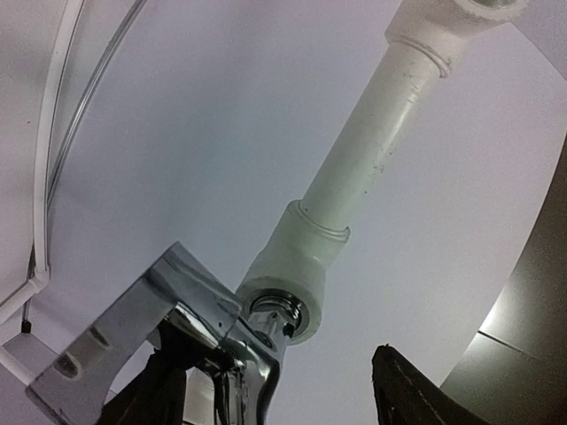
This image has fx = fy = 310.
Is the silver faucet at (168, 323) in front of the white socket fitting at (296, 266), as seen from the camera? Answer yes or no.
yes

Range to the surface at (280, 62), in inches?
18.4

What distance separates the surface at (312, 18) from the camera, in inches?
17.9

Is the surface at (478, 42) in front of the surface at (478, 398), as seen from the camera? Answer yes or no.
yes

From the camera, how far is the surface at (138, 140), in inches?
19.1

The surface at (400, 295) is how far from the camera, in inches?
20.7

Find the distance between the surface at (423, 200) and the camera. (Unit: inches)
19.8

